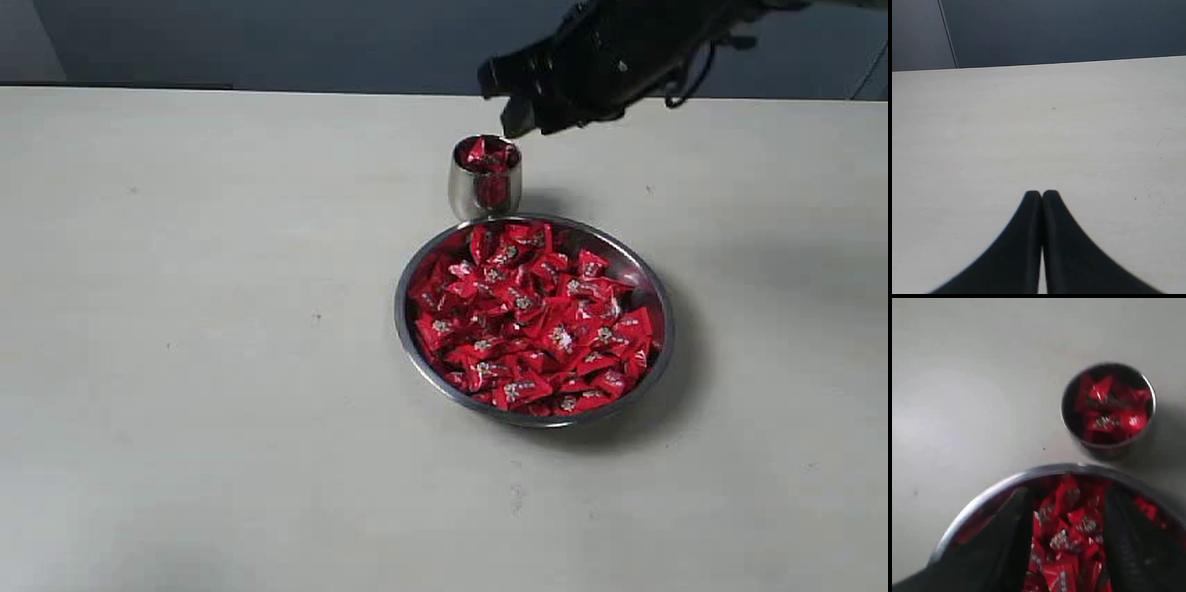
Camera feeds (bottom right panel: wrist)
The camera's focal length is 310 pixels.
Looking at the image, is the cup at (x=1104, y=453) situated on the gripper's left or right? From what I can see, right.
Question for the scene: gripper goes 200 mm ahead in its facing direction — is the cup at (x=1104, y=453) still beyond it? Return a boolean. False
